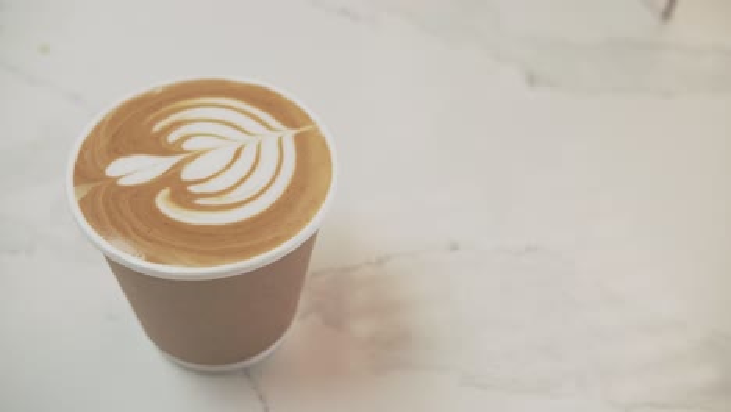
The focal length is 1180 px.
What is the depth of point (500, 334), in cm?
47.6
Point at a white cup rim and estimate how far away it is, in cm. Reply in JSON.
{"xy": [199, 270], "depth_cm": 38.6}
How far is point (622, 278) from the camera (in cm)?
49.9
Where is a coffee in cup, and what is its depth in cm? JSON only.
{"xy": [205, 213], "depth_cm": 40.5}
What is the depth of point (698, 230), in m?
0.520
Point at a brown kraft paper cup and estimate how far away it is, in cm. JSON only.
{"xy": [216, 292], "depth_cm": 40.2}
